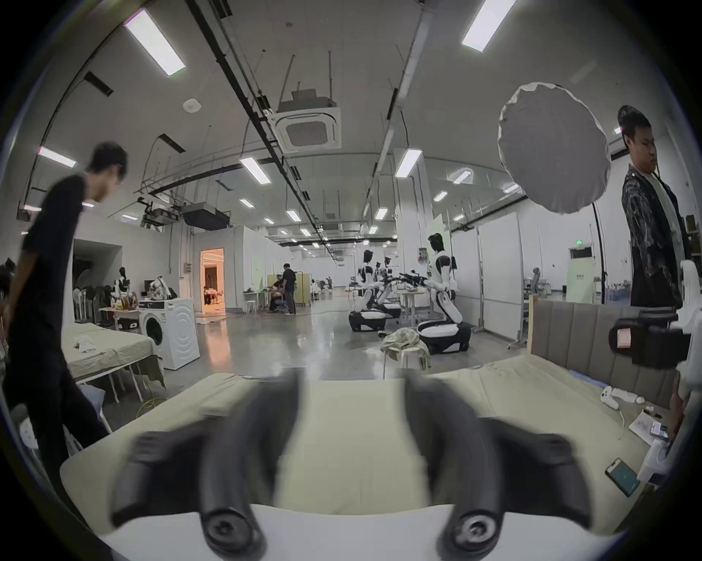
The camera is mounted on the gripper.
The estimated depth of the spot at pixel (x=237, y=325) from the camera is 4.63 m.
The camera sees the spot at pixel (x=226, y=224) at a depth of 6.46 m.
Measured from the camera, the spot at pixel (x=211, y=214) is 5.48 m away.
Relative to the camera, the spot at pixel (x=416, y=143) is deeper than the spot at pixel (x=442, y=339) by 3.07 m.
Relative to the spot at pixel (x=510, y=402), the spot at pixel (x=484, y=151) is further back by 4.64 m.
Measured point to point, the spot at pixel (x=226, y=224) and the spot at pixel (x=211, y=214) are 0.99 m apart.
